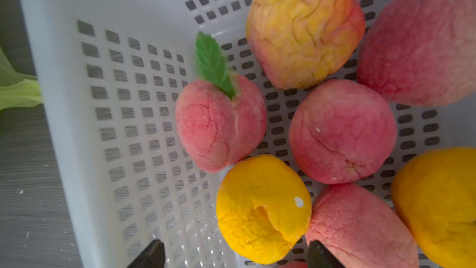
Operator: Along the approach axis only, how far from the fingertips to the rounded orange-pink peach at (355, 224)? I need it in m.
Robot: 0.021 m
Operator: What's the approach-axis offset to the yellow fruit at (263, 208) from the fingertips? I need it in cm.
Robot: 2.7 cm
